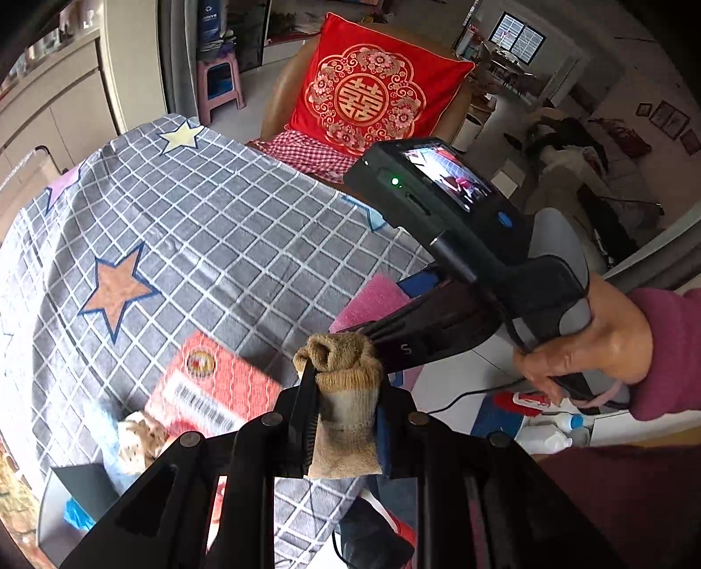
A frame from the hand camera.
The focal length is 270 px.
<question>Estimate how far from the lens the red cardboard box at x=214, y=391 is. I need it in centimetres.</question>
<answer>roughly 16 centimeters</answer>
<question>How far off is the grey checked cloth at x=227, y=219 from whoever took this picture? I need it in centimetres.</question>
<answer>roughly 39 centimeters</answer>
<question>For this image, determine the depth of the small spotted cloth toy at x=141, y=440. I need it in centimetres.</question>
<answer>roughly 19 centimeters</answer>
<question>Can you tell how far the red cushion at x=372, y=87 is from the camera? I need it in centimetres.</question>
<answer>roughly 53 centimeters</answer>
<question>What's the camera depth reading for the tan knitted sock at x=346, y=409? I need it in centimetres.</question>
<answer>roughly 9 centimeters</answer>
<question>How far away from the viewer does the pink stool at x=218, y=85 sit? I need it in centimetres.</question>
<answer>roughly 117 centimeters</answer>
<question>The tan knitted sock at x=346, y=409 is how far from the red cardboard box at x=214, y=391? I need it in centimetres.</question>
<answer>roughly 11 centimeters</answer>
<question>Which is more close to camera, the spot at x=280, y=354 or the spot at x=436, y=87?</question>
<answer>the spot at x=280, y=354</answer>
